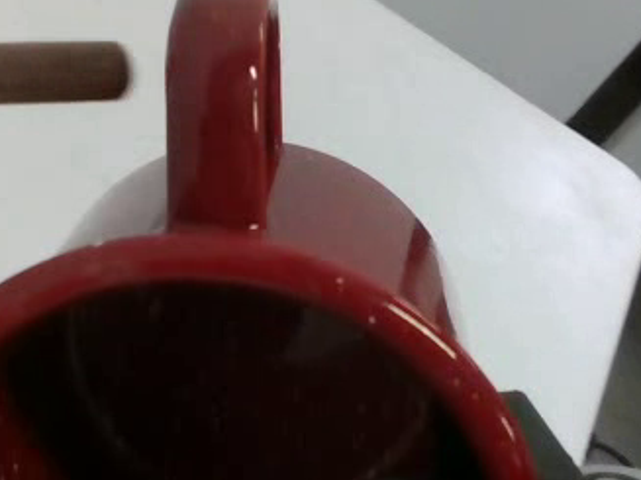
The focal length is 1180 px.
Q: Report the depth value at the spot at (x=175, y=371).
a. 223 mm
b. 122 mm
A: a
Q: Depth reading at the red mug at (x=191, y=463)?
a. 353 mm
b. 229 mm
c. 544 mm
A: b
Q: I need to know which of the spot at (x=81, y=194) and the spot at (x=151, y=384) is farther from the camera.
a. the spot at (x=81, y=194)
b. the spot at (x=151, y=384)
A: a
Q: How far away does the spot at (x=442, y=206) sit from the point where this was shot?
a. 1161 mm
b. 680 mm
A: b
Q: So how far away from us is the spot at (x=320, y=471) in this picture?
a. 230 mm
b. 115 mm
A: a
Q: What depth does the camera see the spot at (x=569, y=324) at?
a. 401 mm
b. 669 mm
c. 1861 mm
d. 1115 mm
A: b
Q: Along the viewing direction, how far away is the spot at (x=424, y=98)?
a. 1172 mm
b. 730 mm
A: b
